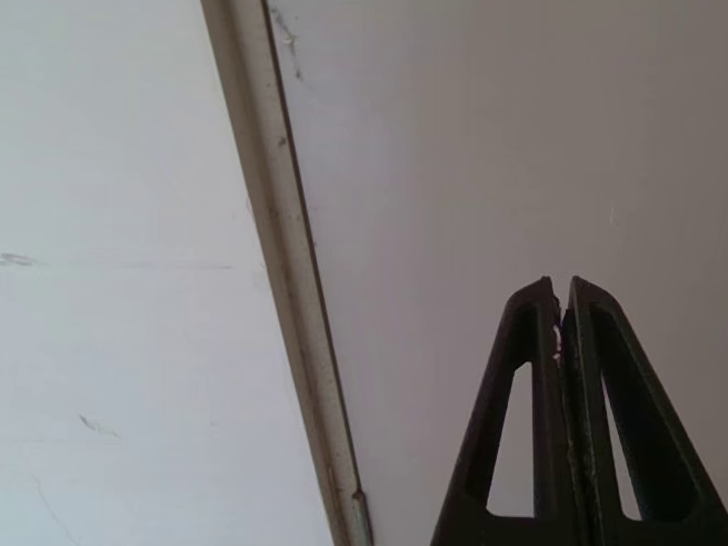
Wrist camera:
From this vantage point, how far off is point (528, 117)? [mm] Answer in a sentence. The camera's distance to point (528, 117) comes out to 550mm.
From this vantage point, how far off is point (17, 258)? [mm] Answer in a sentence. The camera's distance to point (17, 258) comes out to 705mm.
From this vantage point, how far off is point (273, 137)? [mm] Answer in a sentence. The camera's distance to point (273, 137) comes out to 613mm.
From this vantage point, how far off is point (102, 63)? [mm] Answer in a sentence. The camera's distance to point (102, 63) comes out to 579mm.
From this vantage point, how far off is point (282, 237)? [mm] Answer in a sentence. The camera's distance to point (282, 237) comes out to 664mm.
